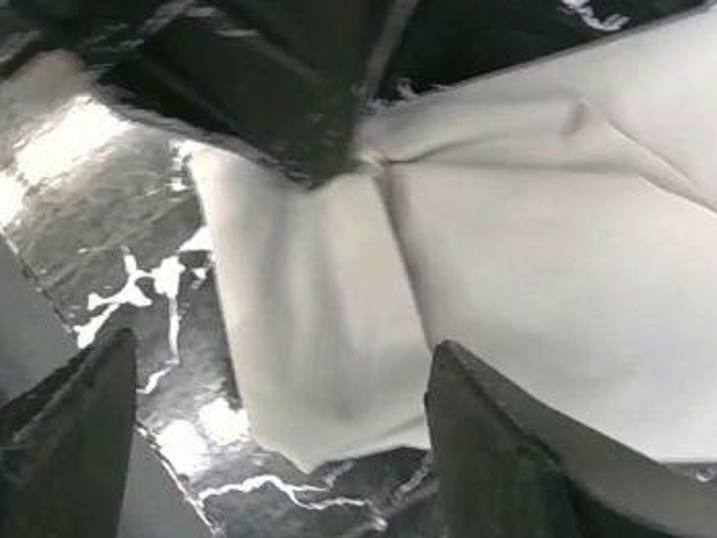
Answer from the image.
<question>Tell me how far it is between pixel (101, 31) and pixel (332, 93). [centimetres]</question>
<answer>6.3 cm</answer>
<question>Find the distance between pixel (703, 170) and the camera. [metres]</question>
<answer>0.191 m</answer>
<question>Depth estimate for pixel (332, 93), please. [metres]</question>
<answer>0.157 m</answer>
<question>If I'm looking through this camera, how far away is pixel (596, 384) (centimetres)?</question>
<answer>19.8 cm</answer>
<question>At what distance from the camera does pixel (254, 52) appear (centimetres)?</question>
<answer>13.9 cm</answer>
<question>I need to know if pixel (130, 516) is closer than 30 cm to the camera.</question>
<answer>yes</answer>
